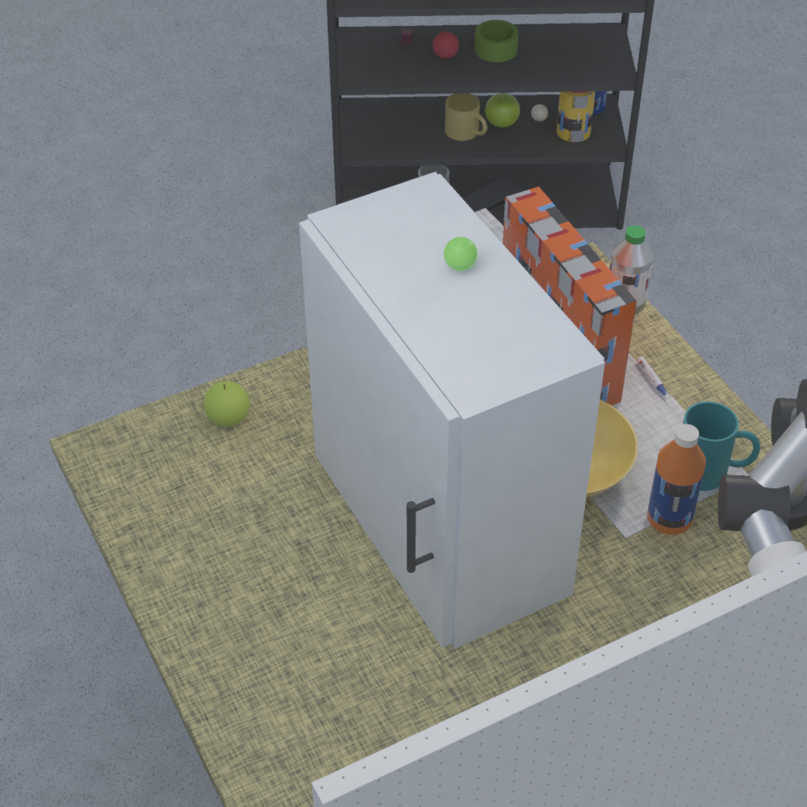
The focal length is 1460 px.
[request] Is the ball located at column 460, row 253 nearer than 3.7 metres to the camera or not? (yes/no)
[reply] yes
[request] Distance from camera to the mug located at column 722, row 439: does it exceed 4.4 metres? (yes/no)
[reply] no
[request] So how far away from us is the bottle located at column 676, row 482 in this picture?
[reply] ~1.94 metres
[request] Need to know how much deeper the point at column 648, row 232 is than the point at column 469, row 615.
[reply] ~1.66 metres
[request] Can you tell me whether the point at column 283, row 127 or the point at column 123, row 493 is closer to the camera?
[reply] the point at column 123, row 493
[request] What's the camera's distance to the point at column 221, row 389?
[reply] ~2.12 metres
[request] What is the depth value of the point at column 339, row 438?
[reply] ~1.97 metres
